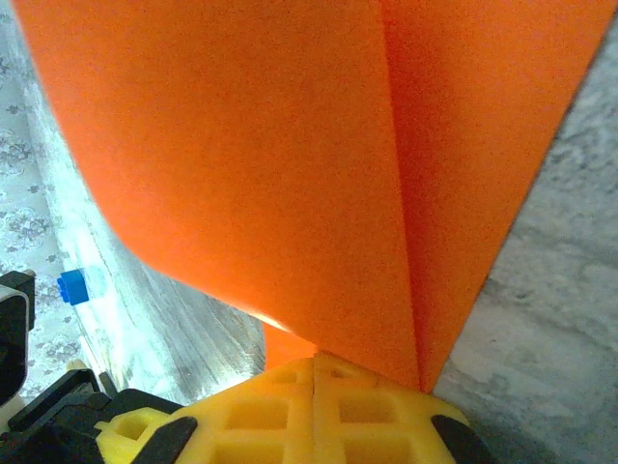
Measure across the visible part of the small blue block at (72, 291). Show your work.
Real size: about 3.9 cm
Opposite edges: (68, 272), (76, 304)
Size in pixels = sqrt((76 - 68)^2 + (304 - 272)^2) = 33 px
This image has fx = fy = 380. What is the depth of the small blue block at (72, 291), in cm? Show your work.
Distance = focal length * real size / size in pixels = 380 * 3.9 / 33 = 44.9 cm
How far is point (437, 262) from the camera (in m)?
0.062
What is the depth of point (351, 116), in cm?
6.7
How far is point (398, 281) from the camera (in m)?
0.069
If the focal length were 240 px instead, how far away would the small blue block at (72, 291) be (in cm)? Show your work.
Distance = focal length * real size / size in pixels = 240 * 3.9 / 33 = 28.4 cm
